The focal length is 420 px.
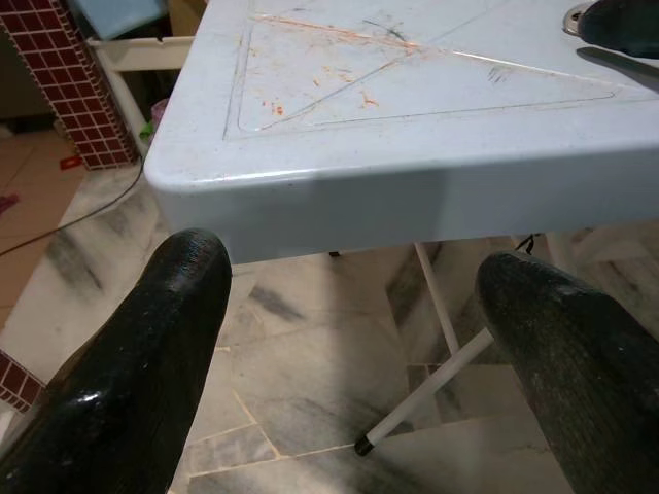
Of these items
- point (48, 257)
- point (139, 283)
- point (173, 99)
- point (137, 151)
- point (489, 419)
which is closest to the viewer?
point (139, 283)

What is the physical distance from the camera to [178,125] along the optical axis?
0.599ft

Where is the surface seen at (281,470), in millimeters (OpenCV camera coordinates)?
(-100, 417, 774)

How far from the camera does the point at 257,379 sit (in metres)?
0.894

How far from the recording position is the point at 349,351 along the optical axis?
0.925m

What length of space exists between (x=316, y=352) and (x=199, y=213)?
80.5 cm

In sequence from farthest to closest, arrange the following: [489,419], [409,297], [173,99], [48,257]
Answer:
[48,257] → [409,297] → [489,419] → [173,99]

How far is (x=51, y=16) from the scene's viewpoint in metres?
1.117

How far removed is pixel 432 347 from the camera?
923mm

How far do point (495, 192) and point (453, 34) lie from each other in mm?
121

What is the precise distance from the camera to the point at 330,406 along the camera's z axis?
0.849 m

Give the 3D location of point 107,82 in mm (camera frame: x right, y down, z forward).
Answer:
(-729, -530, 1318)

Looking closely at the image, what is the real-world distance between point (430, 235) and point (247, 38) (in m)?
0.165

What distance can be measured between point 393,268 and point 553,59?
2.916 ft

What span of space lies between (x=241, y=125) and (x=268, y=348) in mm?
821

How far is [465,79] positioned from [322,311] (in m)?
0.841

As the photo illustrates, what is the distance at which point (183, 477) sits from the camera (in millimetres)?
777

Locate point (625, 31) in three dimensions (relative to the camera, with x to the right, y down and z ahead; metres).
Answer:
(0.131, -0.098, 0.187)

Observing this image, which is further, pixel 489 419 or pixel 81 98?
pixel 81 98

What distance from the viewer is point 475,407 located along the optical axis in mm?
836

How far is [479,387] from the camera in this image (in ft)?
2.819

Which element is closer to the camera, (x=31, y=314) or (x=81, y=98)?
(x=31, y=314)

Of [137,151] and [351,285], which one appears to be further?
[137,151]
